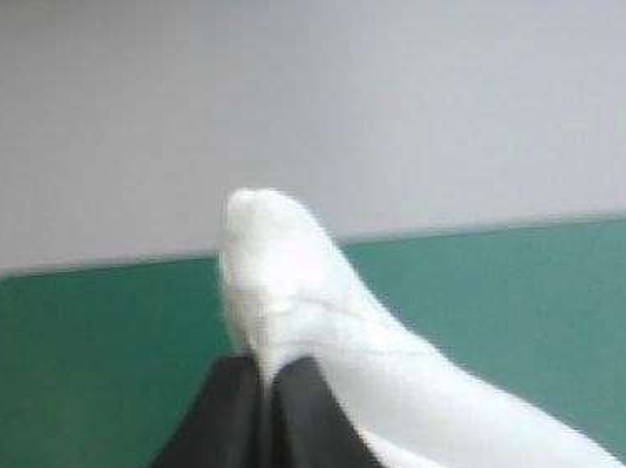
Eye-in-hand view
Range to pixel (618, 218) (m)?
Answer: 0.72 m
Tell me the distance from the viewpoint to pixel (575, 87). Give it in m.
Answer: 2.18 m
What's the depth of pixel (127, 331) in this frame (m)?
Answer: 0.70 m
